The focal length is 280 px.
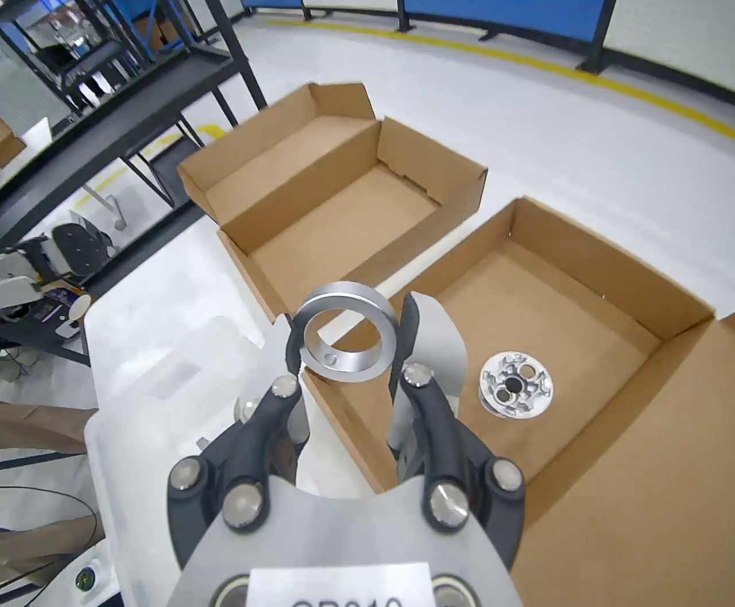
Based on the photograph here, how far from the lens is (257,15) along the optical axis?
297.9cm

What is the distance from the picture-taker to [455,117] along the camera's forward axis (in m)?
1.262

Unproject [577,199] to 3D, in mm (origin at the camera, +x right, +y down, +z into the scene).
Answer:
(315, -148, 381)

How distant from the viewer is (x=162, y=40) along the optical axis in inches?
93.19

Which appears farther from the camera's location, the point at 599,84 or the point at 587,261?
the point at 599,84

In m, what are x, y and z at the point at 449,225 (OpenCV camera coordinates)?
(0.120, -0.101, 0.371)

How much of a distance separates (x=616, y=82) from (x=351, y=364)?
75.01 inches

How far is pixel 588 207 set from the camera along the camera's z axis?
14.61 inches

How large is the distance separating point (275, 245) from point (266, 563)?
450 mm

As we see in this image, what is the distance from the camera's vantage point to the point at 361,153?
0.459 metres

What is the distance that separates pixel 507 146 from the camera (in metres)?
1.089

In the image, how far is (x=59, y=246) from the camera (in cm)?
28.2

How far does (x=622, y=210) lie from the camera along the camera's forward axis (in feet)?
1.163

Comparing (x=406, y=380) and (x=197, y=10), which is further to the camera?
(x=197, y=10)

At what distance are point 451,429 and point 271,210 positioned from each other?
44.6cm

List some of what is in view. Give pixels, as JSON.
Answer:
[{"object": "metal ring", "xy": [347, 332]}]

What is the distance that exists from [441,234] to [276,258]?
25.6cm

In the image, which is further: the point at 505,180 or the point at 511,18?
the point at 511,18
